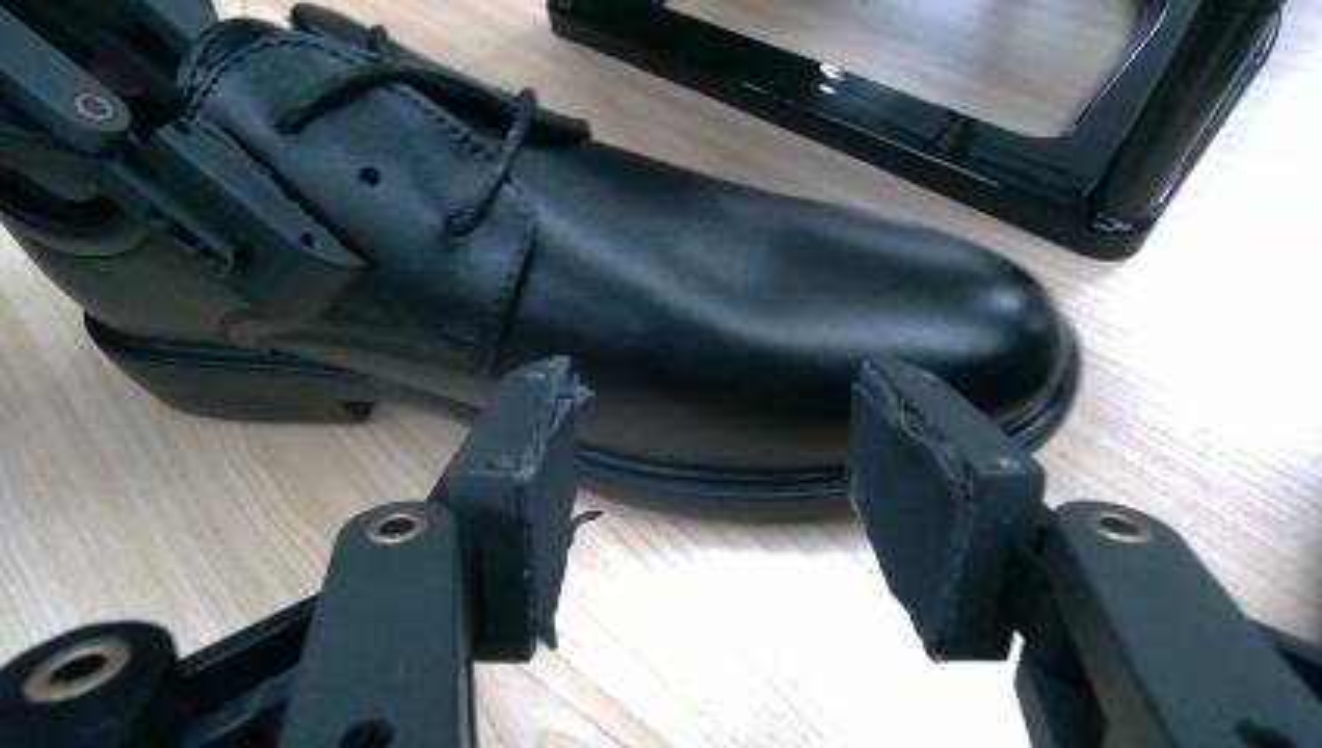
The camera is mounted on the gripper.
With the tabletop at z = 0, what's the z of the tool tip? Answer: approximately 78 millimeters
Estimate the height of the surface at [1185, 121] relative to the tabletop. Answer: approximately 45 millimeters
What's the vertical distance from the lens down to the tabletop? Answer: approximately 176 millimeters
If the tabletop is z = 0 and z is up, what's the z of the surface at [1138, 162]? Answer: approximately 30 millimeters
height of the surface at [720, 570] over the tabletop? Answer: approximately 0 millimeters
